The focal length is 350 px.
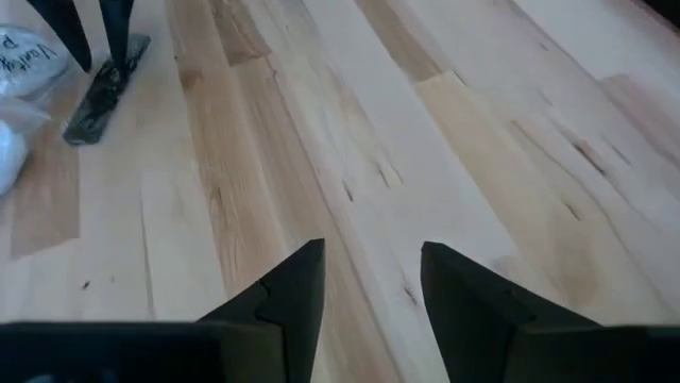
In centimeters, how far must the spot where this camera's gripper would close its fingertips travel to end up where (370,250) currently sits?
10.9

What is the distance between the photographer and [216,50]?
0.312 meters

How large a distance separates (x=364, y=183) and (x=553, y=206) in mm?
122

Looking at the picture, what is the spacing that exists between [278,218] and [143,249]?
0.091m

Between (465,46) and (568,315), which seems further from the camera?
(465,46)

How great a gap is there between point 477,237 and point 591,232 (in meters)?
0.069

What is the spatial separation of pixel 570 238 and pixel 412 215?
0.315ft

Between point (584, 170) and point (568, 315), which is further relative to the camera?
point (584, 170)

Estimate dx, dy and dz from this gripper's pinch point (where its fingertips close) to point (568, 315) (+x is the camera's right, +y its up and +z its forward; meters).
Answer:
(0.030, -0.003, -0.048)

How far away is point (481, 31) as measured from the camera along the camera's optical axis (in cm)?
29.9

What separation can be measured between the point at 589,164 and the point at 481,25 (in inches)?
6.04

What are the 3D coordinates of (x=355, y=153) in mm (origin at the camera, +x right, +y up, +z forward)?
(11, 28, 250)

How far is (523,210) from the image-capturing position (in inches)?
8.70

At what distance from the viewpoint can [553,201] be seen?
0.729 feet

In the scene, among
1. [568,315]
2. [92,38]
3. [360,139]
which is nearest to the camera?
[568,315]

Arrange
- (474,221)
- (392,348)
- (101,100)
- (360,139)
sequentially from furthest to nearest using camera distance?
(101,100), (360,139), (474,221), (392,348)

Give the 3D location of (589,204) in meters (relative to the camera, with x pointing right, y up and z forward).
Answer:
(0.160, -0.008, 0.220)

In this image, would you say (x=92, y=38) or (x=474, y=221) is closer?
(x=474, y=221)

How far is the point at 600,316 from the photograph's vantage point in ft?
0.620

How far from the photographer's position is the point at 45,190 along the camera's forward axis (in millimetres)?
254

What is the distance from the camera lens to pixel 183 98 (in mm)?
287

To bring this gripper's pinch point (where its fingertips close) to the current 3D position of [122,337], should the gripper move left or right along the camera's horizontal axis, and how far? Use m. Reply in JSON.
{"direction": "left", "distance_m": 0.033}

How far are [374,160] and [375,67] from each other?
9.1 cm

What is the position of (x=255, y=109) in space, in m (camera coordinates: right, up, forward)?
(-0.068, 0.067, 0.276)

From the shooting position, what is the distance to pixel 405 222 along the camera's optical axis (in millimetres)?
223

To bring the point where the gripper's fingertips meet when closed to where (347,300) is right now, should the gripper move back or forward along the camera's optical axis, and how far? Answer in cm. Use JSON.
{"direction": "forward", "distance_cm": 9.4}

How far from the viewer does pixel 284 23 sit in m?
0.323
